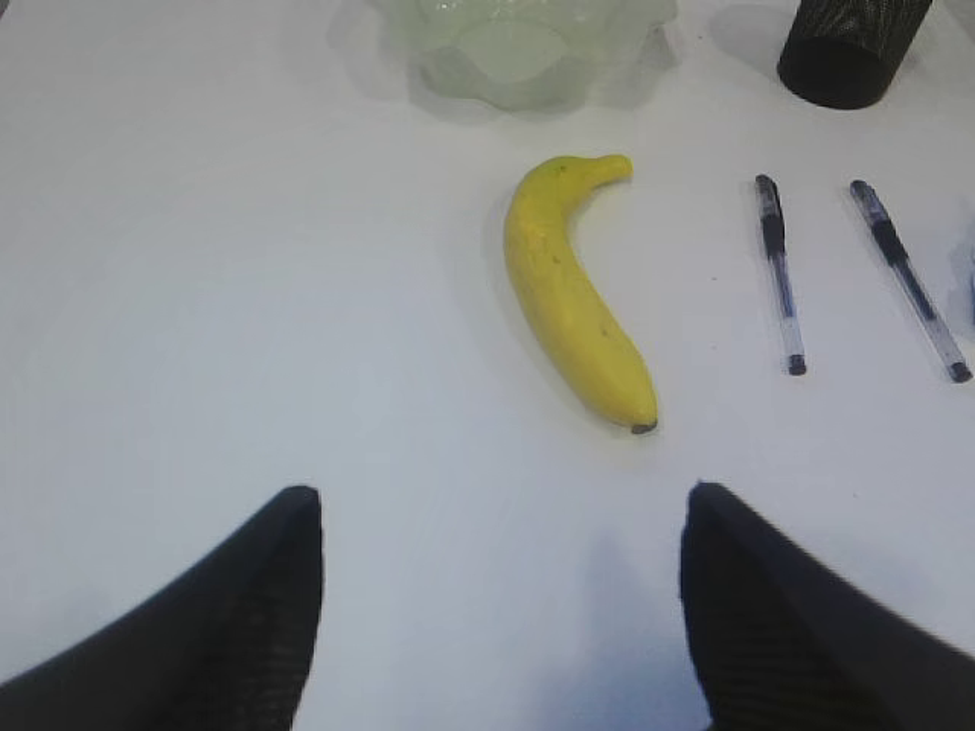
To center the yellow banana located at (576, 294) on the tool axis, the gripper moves 42 millimetres to the right and 43 millimetres down.
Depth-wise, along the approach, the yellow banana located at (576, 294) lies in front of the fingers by 266 millimetres.
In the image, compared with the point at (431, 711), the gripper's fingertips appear higher.
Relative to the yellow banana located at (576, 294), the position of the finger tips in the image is lower.
